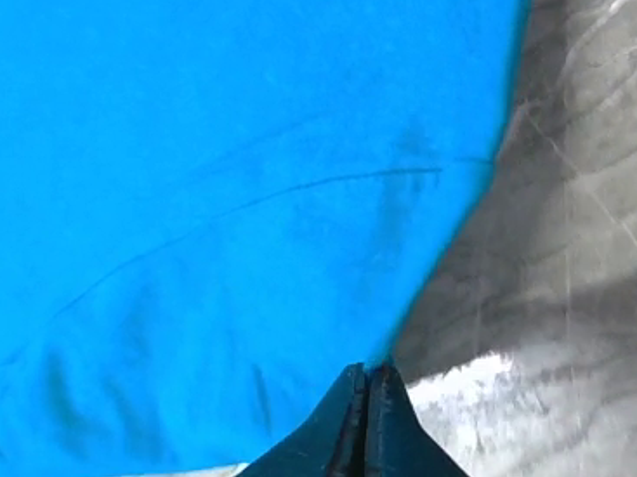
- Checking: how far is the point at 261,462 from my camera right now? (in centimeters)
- 9.2 cm
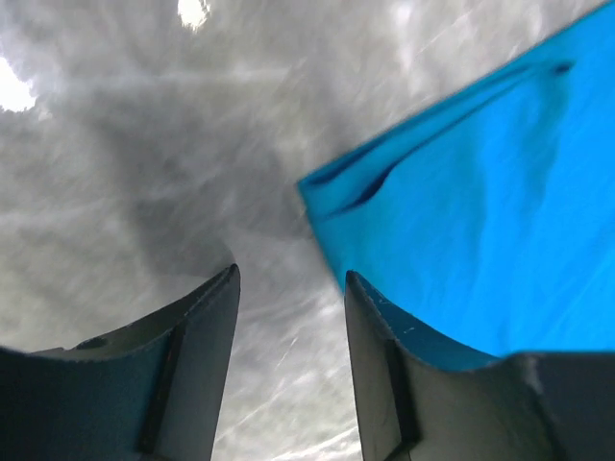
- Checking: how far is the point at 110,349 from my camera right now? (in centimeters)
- 7.0 cm
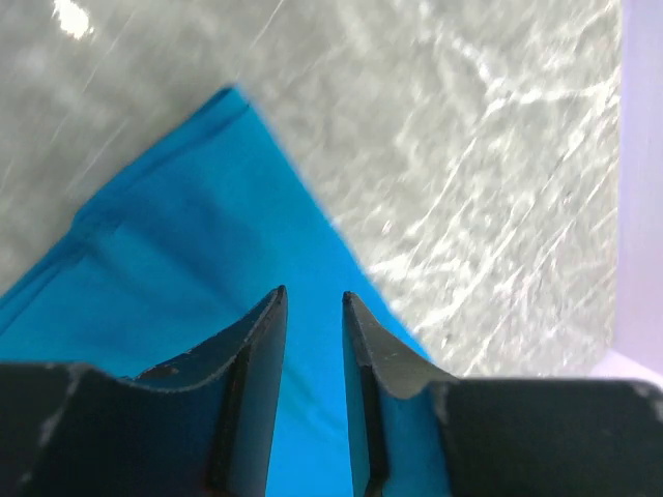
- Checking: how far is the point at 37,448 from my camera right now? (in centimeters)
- 3.0 cm
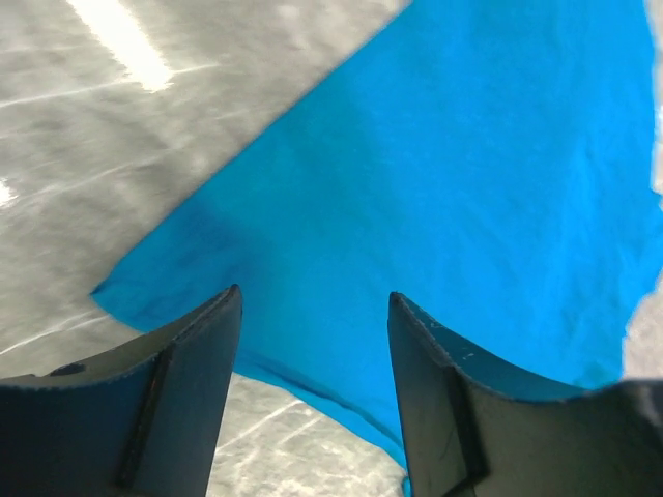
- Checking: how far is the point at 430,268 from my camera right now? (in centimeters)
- 31.9 cm
